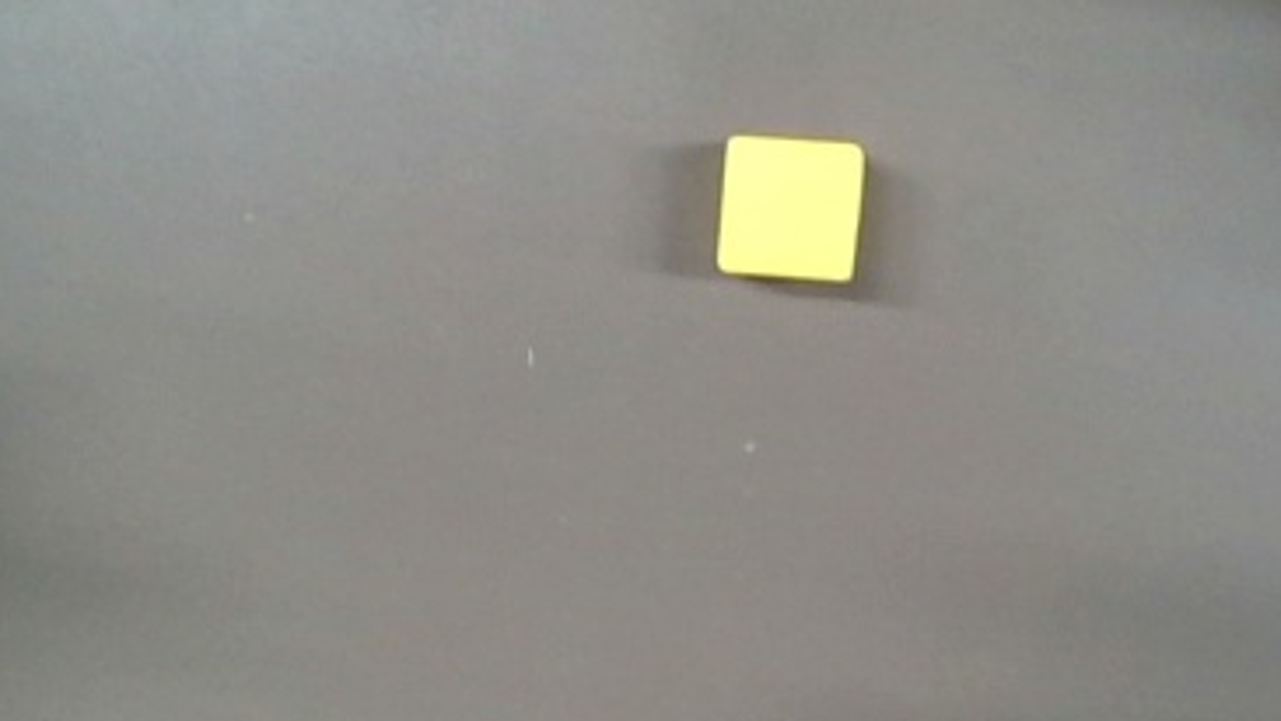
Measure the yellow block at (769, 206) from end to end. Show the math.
Real size: about 5.1 cm
Edge pixels: (721, 203), (860, 213)
Size in pixels = sqrt((860 - 721)^2 + (213 - 203)^2) = 139 px
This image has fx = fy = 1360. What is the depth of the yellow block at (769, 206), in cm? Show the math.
Depth = focal length * real size / size in pixels = 1360 * 5.1 / 139 = 49.9 cm
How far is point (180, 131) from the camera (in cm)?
56.1
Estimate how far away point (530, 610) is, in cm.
58.4
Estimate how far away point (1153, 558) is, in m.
0.556
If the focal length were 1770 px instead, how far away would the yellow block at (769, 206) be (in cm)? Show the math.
Depth = focal length * real size / size in pixels = 1770 * 5.1 / 139 = 64.9 cm
